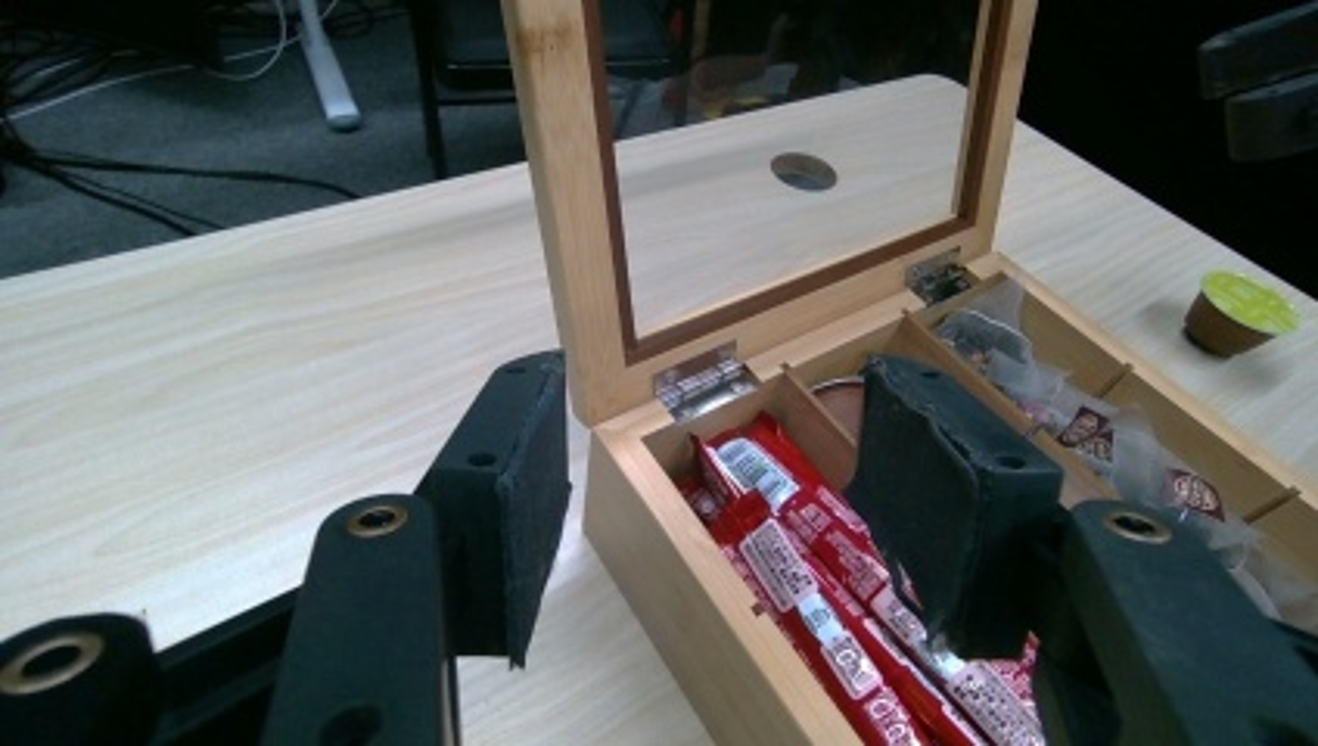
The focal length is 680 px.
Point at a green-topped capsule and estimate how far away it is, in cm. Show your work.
Position in the image: (1238, 315)
Edge pixels: (1222, 356), (1258, 284)
Apparent size = √((1258 − 1222)² + (356 − 284)²) = 80 px
True size ≈ 4.8 cm
Depth = focal length × true size ÷ apparent size = 680 × 4.8 ÷ 80 = 40.8 cm
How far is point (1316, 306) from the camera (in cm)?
46.0
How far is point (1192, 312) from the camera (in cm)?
41.1
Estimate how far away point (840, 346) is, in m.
0.27
